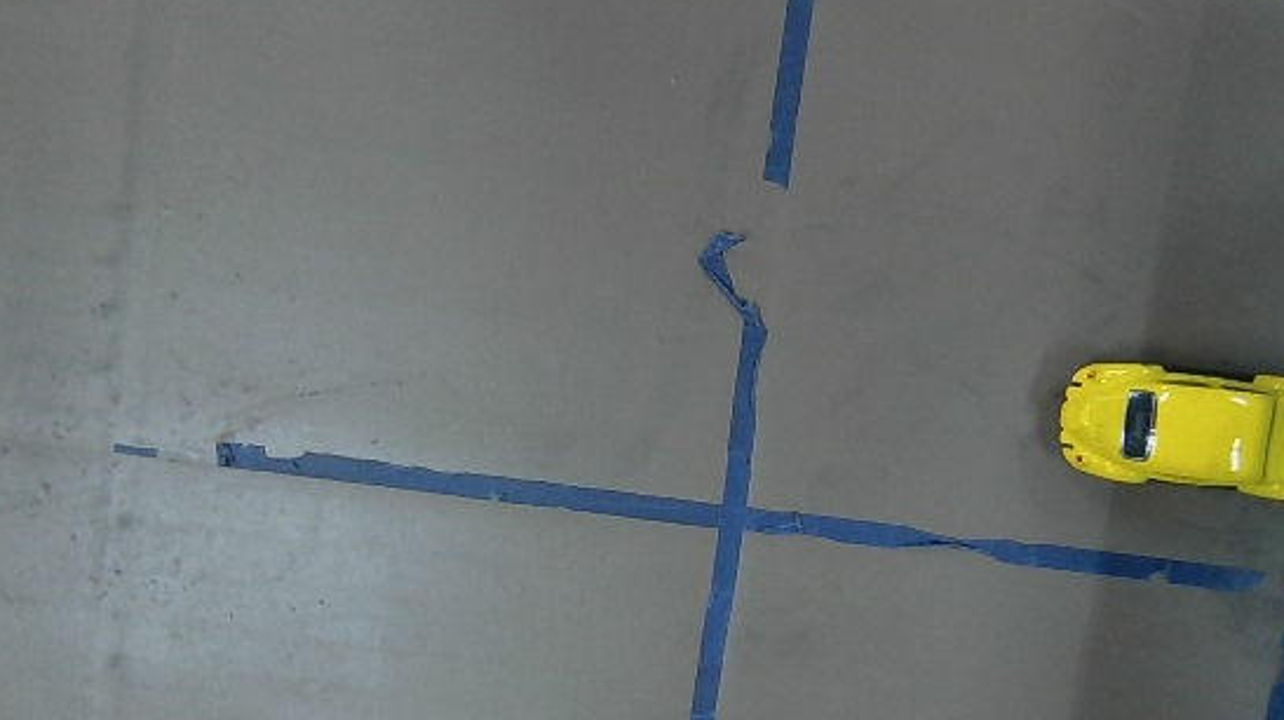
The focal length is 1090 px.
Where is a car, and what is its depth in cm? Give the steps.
Position in the image: (1203, 430)
Edges: (1192, 484), (1204, 377)
Apparent span = sqrt((1204 - 1192)**2 + (484 - 377)**2) = 108 px
True span ~ 4.1 cm
Depth = focal length * true span / apparent span = 1090 * 4.1 / 108 = 41.4 cm
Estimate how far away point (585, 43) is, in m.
0.42
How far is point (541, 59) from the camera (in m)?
0.42
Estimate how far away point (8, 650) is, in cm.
44.6
